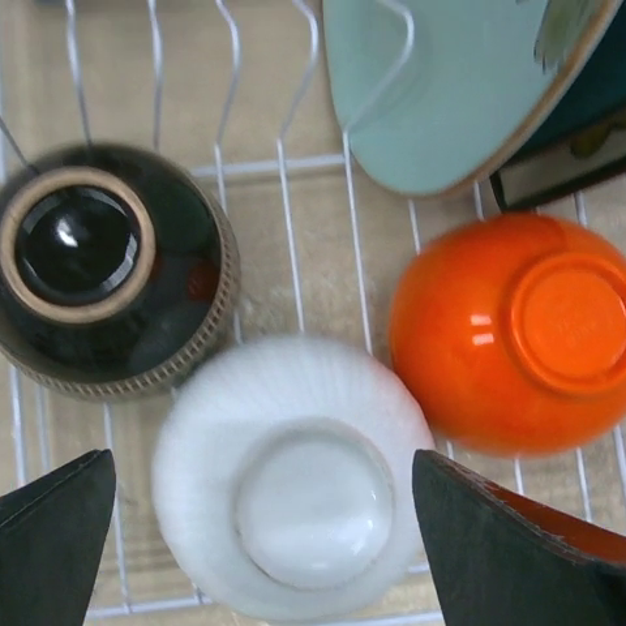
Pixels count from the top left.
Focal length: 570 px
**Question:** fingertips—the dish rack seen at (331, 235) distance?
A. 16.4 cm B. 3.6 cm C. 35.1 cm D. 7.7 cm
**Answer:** A

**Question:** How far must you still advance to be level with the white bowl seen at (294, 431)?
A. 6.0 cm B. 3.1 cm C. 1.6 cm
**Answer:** B

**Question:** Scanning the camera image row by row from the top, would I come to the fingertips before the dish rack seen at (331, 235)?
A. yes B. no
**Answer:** B

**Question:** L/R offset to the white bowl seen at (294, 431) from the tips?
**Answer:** 1.0 cm right

